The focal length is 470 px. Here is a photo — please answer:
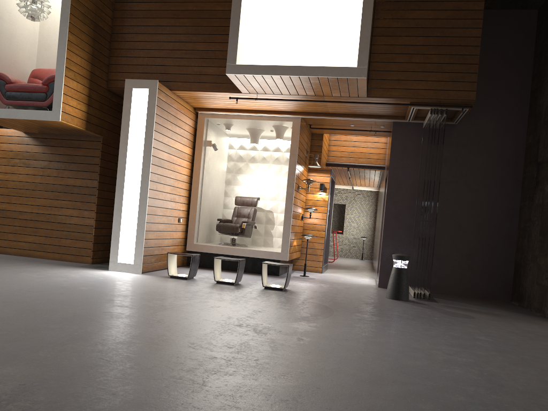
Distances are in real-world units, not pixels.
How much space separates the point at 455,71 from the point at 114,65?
560 cm

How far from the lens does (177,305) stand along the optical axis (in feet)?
16.7

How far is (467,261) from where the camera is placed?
8363mm

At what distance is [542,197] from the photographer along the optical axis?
7.17 metres

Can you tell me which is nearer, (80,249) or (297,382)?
(297,382)

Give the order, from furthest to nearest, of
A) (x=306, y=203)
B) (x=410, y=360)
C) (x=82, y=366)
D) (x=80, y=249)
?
1. (x=306, y=203)
2. (x=80, y=249)
3. (x=410, y=360)
4. (x=82, y=366)

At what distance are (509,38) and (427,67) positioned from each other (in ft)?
7.45

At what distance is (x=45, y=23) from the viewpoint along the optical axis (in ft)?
27.8

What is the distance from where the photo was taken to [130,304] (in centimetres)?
492

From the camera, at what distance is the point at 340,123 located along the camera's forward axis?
9310 millimetres

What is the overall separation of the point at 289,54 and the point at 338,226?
1134 cm

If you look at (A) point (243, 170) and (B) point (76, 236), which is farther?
(A) point (243, 170)

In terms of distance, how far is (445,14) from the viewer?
7136mm

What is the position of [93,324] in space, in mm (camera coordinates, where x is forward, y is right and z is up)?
(3947, -1504, -790)

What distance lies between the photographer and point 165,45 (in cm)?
800

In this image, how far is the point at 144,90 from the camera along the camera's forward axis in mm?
7543

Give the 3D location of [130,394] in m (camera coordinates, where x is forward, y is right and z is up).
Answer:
(2.48, -0.75, -0.87)

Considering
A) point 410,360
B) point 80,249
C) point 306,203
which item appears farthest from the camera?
point 306,203

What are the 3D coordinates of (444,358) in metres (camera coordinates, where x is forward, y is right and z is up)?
(3.85, 1.39, -1.05)

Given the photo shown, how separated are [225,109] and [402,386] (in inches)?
274

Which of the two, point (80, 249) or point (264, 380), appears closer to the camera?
point (264, 380)

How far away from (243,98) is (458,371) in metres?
5.68

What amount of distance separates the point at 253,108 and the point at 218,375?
6.60 meters
